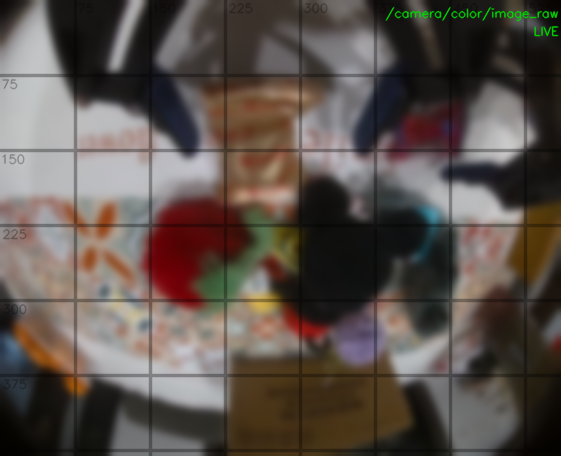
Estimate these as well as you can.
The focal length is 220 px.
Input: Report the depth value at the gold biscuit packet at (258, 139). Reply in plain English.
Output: The estimated depth of the gold biscuit packet at (258, 139) from the camera is 108 mm.
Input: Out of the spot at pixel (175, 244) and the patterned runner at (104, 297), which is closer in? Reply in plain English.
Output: Between the patterned runner at (104, 297) and the spot at pixel (175, 244), the nearer to the camera turns out to be the spot at pixel (175, 244).
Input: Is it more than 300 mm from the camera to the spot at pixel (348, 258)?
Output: no
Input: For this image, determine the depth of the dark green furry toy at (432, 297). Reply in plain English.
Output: Looking through the camera, the dark green furry toy at (432, 297) is about 141 mm away.
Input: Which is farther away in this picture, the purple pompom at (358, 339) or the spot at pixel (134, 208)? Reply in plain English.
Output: When the purple pompom at (358, 339) and the spot at pixel (134, 208) are compared by camera distance, the farther is the purple pompom at (358, 339).
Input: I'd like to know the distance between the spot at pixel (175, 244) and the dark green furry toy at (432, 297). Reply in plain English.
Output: The distance of the spot at pixel (175, 244) from the dark green furry toy at (432, 297) is about 200 mm.
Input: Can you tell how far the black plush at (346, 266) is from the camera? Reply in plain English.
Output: The black plush at (346, 266) lies at roughly 118 mm from the camera.
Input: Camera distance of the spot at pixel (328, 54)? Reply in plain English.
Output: From the look of it, the spot at pixel (328, 54) is 117 mm from the camera.
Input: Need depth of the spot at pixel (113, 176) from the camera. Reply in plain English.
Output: Seen from the camera, the spot at pixel (113, 176) lies at a depth of 139 mm.
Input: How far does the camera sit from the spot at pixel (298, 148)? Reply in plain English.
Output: Seen from the camera, the spot at pixel (298, 148) lies at a depth of 145 mm.
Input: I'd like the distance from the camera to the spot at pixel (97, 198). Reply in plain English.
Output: The z-distance from the camera to the spot at pixel (97, 198) is 145 mm.
